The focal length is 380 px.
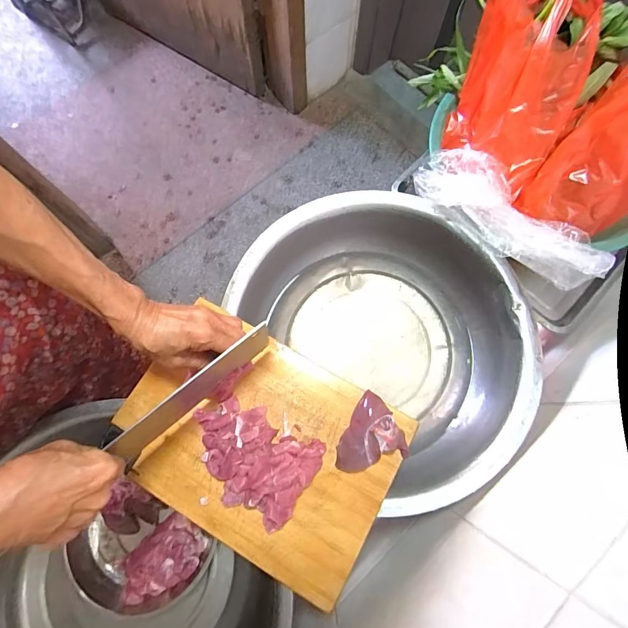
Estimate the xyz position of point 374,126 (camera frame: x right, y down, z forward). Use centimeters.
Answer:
(22.5, -69.3, 137.5)

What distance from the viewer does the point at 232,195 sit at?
1295mm

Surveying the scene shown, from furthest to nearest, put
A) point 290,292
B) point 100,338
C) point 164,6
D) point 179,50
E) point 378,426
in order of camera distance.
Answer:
point 179,50 > point 164,6 > point 290,292 > point 100,338 > point 378,426

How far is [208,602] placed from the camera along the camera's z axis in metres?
0.549

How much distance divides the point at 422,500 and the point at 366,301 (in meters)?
0.309

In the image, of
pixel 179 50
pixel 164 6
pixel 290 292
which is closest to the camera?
pixel 290 292

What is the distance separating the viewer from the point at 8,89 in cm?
143.7

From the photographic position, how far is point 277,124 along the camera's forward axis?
4.433ft

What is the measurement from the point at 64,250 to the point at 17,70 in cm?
174.6

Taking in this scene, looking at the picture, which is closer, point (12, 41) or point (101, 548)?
point (101, 548)

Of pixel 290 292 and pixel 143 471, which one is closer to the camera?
pixel 143 471

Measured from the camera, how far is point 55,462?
0.306 metres

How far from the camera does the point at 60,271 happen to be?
0.338m

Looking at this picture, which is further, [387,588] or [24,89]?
[24,89]

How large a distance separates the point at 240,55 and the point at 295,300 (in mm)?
1090

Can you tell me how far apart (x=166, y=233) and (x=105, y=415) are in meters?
0.870

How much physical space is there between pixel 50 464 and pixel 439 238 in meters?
0.575

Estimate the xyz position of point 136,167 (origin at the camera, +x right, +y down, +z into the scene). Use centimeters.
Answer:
(-62.9, -51.8, 131.6)

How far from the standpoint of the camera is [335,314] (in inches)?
25.48

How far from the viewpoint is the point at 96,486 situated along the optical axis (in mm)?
317

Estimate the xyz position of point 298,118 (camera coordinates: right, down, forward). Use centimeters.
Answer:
(-5.8, -72.4, 137.5)

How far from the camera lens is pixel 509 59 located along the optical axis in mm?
473

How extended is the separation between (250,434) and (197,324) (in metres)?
0.147
